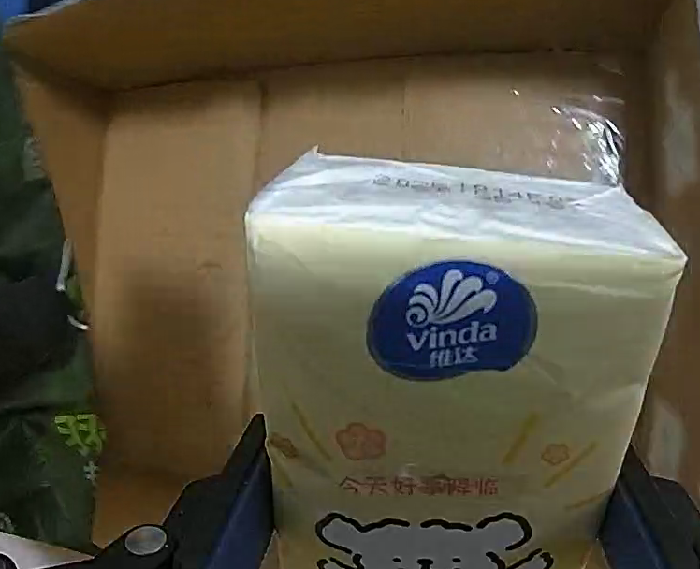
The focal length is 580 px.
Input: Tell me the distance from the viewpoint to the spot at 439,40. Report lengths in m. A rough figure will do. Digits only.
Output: 0.24
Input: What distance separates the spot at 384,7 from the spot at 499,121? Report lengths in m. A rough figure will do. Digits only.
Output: 0.07
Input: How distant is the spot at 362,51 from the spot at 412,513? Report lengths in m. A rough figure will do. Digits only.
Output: 0.23
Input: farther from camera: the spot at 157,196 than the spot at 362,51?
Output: Yes.
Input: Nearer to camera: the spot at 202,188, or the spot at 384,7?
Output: spot at 384,7
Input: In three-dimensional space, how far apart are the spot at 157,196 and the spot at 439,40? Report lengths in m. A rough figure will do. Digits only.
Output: 0.17
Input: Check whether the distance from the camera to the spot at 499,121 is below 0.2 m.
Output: No.
